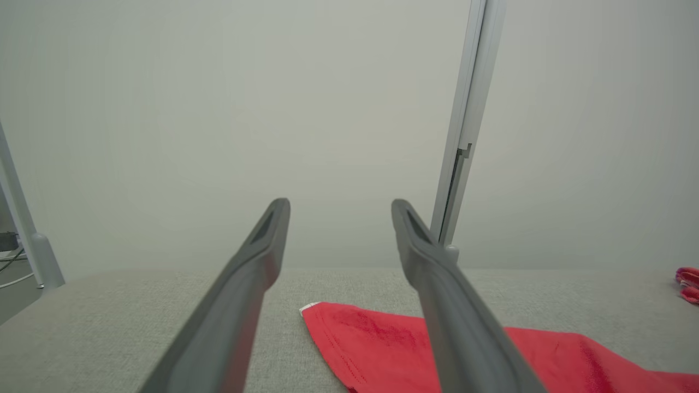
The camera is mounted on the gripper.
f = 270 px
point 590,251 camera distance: 70.9 cm
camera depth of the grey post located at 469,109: 57.6 cm
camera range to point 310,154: 59.3 cm
